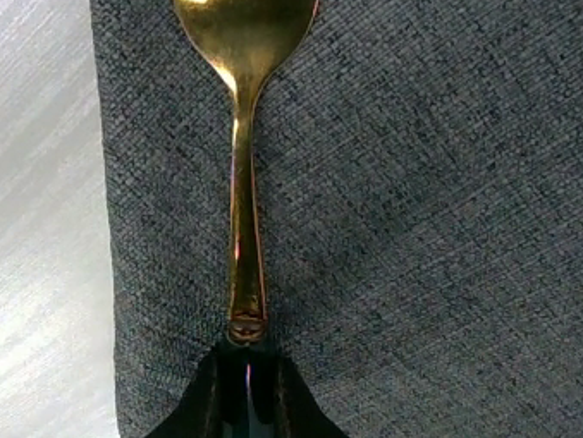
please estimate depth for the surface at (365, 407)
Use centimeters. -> Around 15.8 centimeters.
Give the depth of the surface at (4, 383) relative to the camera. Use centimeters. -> Around 16.6 centimeters.
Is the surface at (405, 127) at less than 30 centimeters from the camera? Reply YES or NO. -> YES.
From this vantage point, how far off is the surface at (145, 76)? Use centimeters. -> Around 11.4 centimeters.
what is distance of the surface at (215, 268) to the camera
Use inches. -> Around 5.3 inches.
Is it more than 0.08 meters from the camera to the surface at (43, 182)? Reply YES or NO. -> YES.
